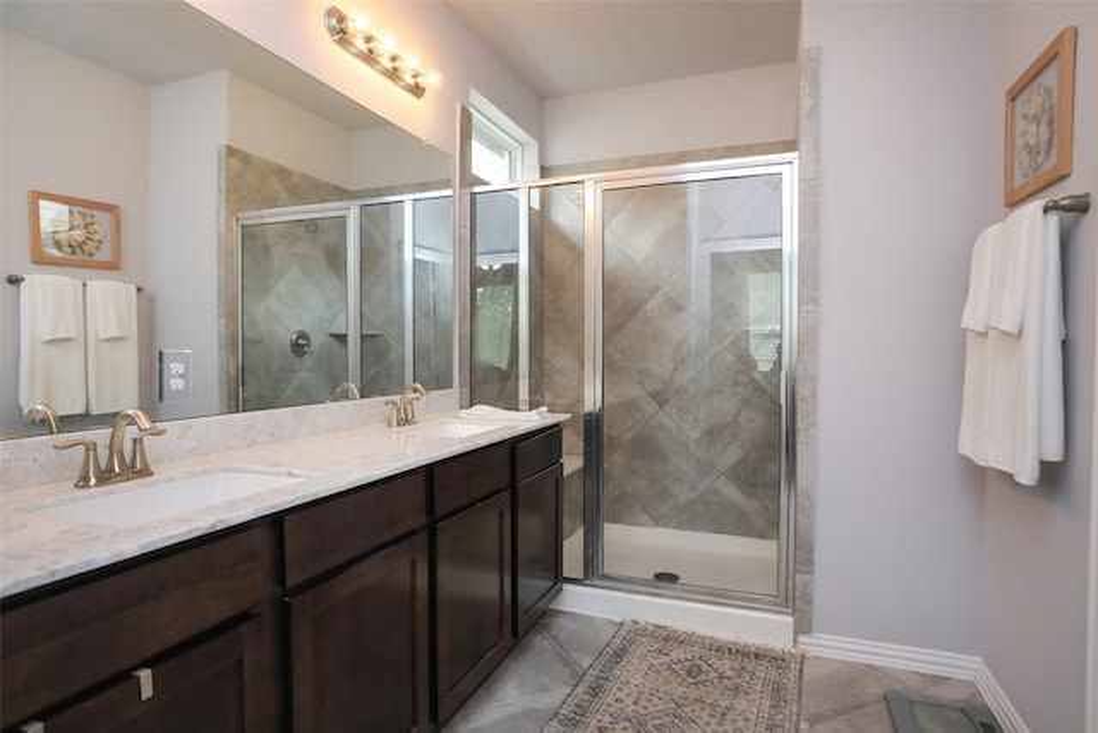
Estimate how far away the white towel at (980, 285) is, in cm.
175.4
